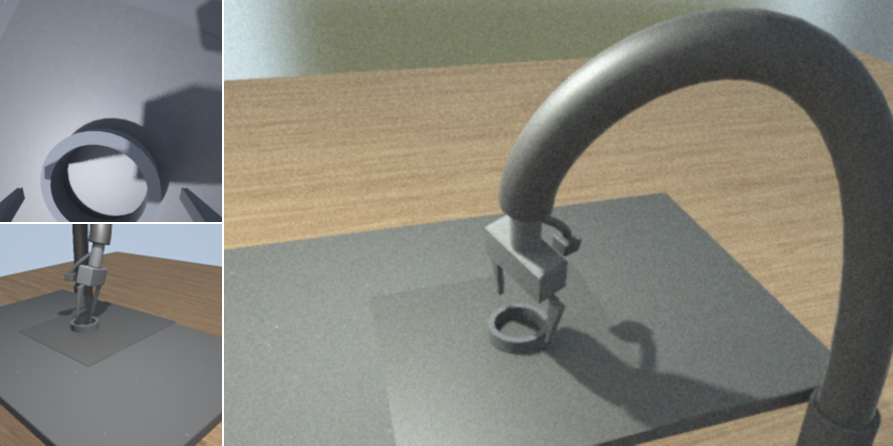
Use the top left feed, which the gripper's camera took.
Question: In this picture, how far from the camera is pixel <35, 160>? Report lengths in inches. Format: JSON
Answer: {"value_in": 6}

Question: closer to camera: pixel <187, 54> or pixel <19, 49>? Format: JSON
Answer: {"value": "pixel <187, 54>"}

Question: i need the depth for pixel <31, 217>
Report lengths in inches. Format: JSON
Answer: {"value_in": 6}

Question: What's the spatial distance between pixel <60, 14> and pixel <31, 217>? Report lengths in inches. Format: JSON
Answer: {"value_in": 8}

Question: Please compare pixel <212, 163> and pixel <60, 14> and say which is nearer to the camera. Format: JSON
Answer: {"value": "pixel <212, 163>"}

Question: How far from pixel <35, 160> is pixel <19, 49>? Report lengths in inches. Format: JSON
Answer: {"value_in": 4}

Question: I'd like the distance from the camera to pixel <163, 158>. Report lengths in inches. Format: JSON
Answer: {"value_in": 6}

